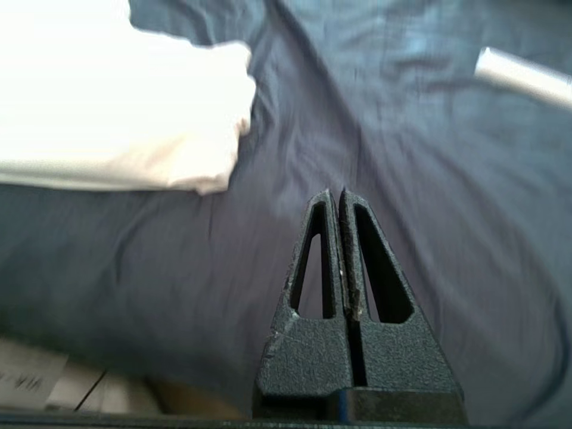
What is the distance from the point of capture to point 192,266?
1.057 ft

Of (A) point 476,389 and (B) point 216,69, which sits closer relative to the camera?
(A) point 476,389

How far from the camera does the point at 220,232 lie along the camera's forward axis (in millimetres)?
336

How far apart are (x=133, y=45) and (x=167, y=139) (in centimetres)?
15.9

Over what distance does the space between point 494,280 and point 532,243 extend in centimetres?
6.0

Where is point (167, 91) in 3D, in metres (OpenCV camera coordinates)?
(-0.117, -0.121, 0.381)

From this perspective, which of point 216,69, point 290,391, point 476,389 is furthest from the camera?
point 216,69

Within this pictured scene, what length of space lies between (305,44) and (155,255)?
356 mm

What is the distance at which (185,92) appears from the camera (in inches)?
15.01

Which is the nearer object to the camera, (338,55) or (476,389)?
(476,389)

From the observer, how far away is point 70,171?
0.32m

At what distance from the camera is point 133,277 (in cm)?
32.0

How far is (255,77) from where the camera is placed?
463 millimetres

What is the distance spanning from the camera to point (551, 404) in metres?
0.29

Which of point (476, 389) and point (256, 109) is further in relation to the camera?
point (256, 109)

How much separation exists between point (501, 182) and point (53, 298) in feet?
1.44

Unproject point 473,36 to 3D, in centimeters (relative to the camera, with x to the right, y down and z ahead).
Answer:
(31.3, -29.6, 61.9)

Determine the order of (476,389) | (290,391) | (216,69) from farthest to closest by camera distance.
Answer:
(216,69)
(476,389)
(290,391)

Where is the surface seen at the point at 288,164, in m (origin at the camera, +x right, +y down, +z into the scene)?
(0.003, -0.050, 0.383)

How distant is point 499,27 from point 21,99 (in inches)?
28.39

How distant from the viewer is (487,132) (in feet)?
1.47

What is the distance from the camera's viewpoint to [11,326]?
33.8 centimetres

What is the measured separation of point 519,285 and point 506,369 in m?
0.08
